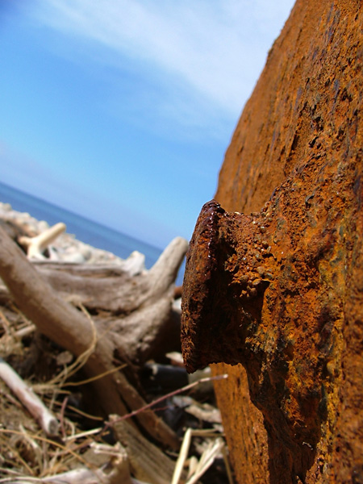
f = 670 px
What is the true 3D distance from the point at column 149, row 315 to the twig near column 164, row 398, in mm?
174 mm

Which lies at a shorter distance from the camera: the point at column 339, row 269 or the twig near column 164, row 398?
It's the point at column 339, row 269.

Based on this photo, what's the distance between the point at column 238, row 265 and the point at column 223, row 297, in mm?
Around 15 mm, point to point.

